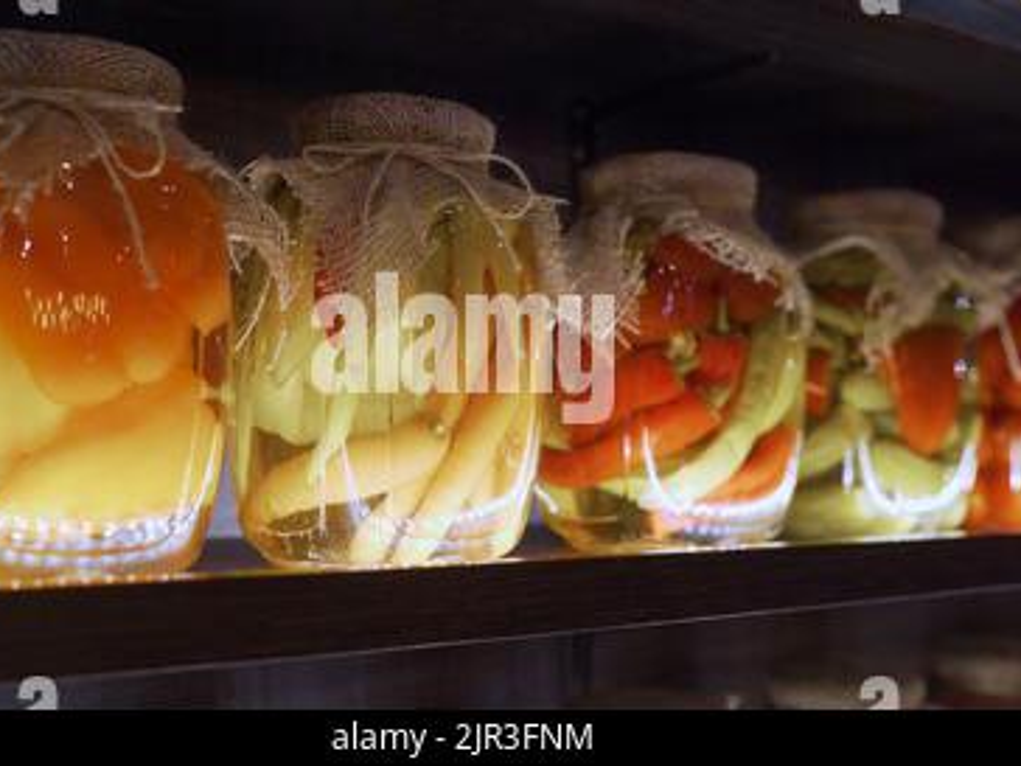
### From the image, estimate how long the glass jar at (413, 380) really is. I need it in millimeters.
239 millimetres

### Give me the width of the glass jar at (413, 380), please. I need it in millimeters.
153 millimetres

### Tell me how far it is between the jar of canned peaches at (49, 318) and the glass jar at (413, 380). I need it in millimeters.
198 millimetres

